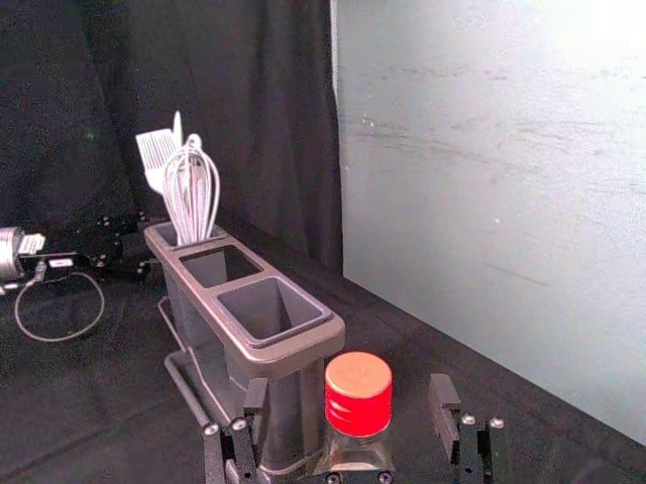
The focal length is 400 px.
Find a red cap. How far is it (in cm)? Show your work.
Location: (357, 377)
Edges: (358, 352), (358, 437)
Apparent span = 437 - 352 = 85 px
Real span ≈ 3.6 cm
Depth = focal length * real span / apparent span = 400 * 3.6 / 85 = 16.9 cm
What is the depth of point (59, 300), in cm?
55.8
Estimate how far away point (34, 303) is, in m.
0.556
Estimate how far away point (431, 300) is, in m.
0.879
